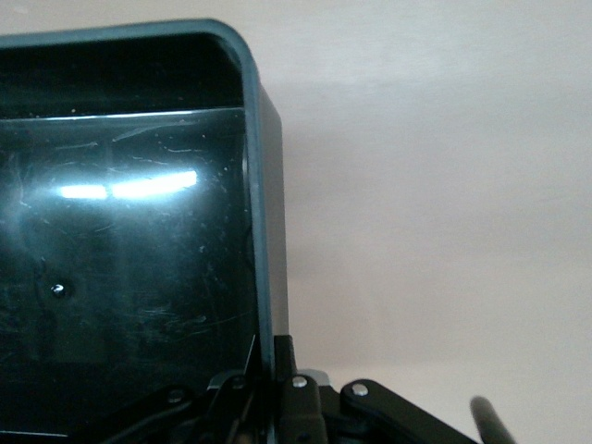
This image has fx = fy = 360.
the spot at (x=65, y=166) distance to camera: 0.205 m
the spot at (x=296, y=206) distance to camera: 0.291 m
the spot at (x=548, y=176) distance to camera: 0.288 m
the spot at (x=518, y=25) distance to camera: 0.254 m
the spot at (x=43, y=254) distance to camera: 0.218 m
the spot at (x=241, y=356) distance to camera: 0.222 m
